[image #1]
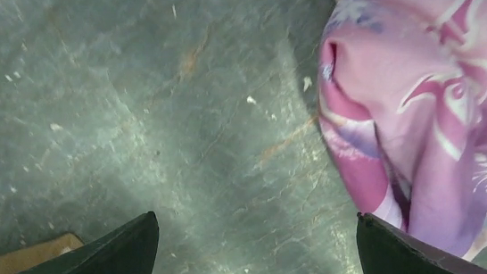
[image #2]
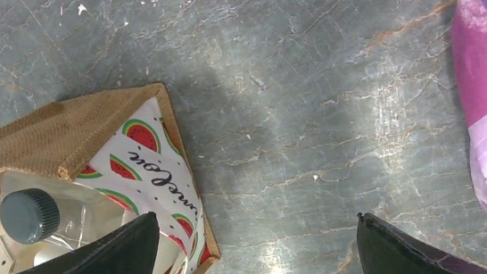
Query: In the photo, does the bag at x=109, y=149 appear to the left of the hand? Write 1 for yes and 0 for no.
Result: 1
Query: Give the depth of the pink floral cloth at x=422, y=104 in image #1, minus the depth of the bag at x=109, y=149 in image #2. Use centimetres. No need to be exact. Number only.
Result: -5
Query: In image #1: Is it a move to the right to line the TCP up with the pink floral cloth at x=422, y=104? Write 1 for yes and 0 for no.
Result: 1
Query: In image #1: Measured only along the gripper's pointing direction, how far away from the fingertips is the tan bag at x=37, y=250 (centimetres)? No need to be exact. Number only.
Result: 8
